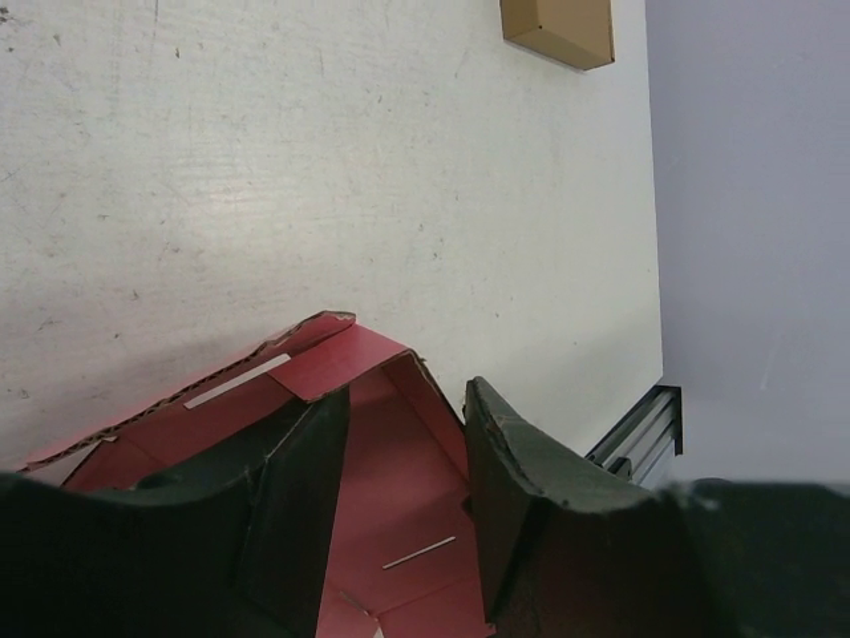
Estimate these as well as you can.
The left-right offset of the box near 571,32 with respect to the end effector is 10 centimetres right.
